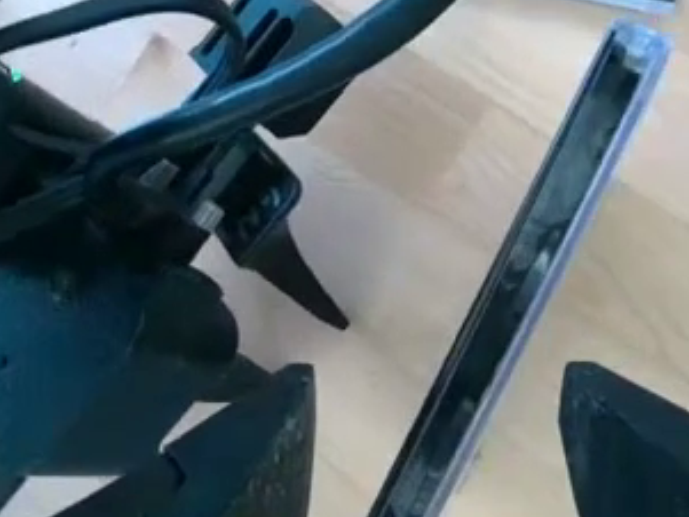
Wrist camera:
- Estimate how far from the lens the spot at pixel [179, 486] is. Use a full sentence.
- The range from the camera to the spot at pixel [179, 486] is 6.8cm.
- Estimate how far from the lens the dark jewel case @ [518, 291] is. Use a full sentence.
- The range from the camera to the dark jewel case @ [518, 291] is 12.1cm.
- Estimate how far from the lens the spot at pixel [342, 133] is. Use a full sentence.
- The range from the camera to the spot at pixel [342, 133] is 27.5cm.
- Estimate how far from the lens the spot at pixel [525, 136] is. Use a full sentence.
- The range from the camera to the spot at pixel [525, 136] is 25.7cm.
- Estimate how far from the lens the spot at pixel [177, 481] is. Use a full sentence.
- The range from the camera to the spot at pixel [177, 481] is 7.0cm.
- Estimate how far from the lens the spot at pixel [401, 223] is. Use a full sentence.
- The range from the camera to the spot at pixel [401, 223] is 26.8cm.
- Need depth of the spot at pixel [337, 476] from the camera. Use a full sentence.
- The distance from the camera to the spot at pixel [337, 476] is 27.0cm.
